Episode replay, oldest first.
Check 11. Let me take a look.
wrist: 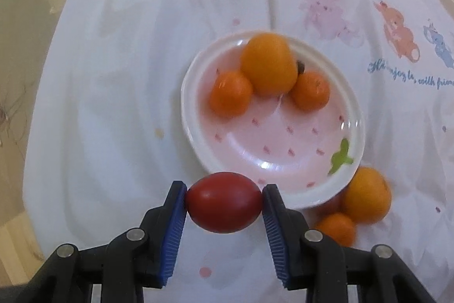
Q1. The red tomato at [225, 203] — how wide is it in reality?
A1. approximately 3.6 cm

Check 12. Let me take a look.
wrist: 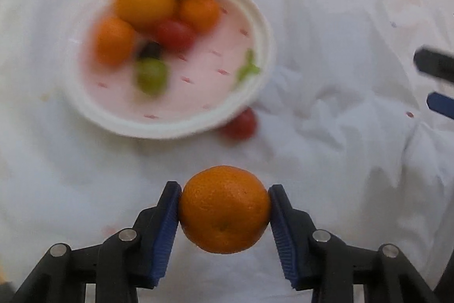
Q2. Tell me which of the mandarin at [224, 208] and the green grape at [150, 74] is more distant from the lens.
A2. the green grape

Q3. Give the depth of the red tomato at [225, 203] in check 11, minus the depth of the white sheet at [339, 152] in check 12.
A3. -9.6 cm

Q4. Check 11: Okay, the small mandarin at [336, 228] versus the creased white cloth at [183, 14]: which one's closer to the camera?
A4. the small mandarin

